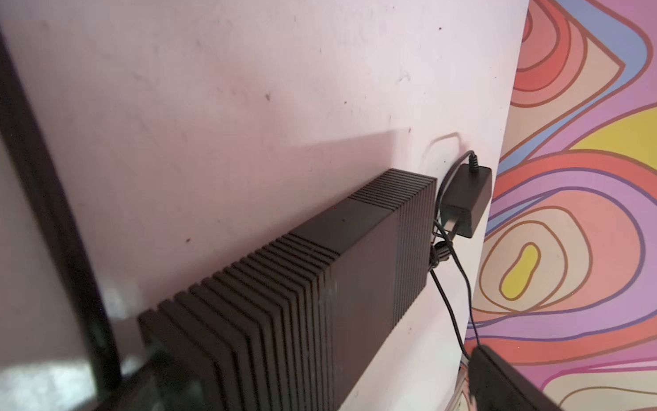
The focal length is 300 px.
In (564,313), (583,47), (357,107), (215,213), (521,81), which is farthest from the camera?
(564,313)

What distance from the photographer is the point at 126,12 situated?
6.6cm

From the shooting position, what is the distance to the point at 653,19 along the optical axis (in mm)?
306

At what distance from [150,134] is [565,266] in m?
0.502

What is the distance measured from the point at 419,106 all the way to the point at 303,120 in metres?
0.099

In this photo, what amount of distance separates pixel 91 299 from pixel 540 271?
510mm

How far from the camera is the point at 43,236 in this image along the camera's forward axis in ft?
0.208

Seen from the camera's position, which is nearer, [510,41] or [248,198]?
[248,198]

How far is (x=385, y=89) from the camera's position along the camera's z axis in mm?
151

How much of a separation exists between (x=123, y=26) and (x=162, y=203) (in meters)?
0.041

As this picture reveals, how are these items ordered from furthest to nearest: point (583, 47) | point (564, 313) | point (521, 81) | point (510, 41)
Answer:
point (564, 313), point (521, 81), point (583, 47), point (510, 41)

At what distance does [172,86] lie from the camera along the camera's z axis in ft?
0.253

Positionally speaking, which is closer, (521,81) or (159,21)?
(159,21)

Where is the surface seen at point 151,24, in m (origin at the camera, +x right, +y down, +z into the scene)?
(-0.043, -0.041, 0.070)

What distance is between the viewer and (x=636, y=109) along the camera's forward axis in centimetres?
32.9

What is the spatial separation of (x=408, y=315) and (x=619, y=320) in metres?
0.330

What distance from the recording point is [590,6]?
334 millimetres

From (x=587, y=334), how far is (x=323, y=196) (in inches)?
18.70

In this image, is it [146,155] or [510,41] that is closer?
[146,155]

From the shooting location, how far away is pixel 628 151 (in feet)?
1.120

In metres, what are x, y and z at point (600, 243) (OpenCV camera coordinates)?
(0.341, 0.045, 0.378)

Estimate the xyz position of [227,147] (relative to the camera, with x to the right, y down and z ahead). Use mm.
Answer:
(-32, -17, 93)

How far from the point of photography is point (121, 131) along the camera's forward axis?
7.1 cm
